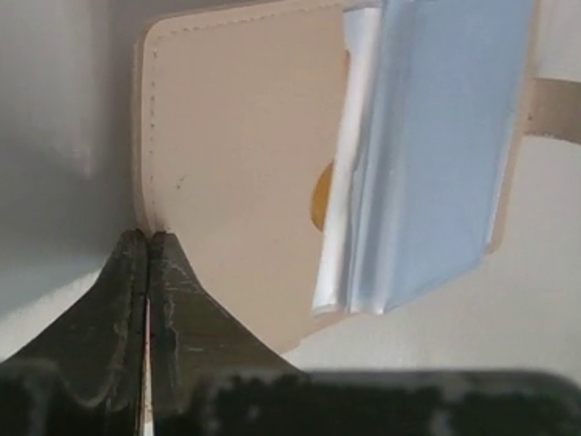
(1) How far off is the spot at 329,64 from the spot at 413,168? In inches, please. No need to be exact. Number only.
Solution: 2
(2) So how far is the spot at 11,271 from the spot at 190,316? In inches, please. No need to be exact. Number only.
Solution: 2
(3) How much further from the lens than the spot at 97,114 is the spot at 413,168? In inches, please. No need to be exact. Number only.
Solution: 3
(4) The spot at 35,239 is how far from the camera? In inches, please. No need to be exact. Number only.
Solution: 5
(5) Tell me the distance from the viewpoint to the spot at 11,271. In inches, please. No need to be exact. Number only.
Solution: 5
(6) How far off is the spot at 329,64 from whoever took this picture? In inches, please. No need to be exact. Number only.
Solution: 7
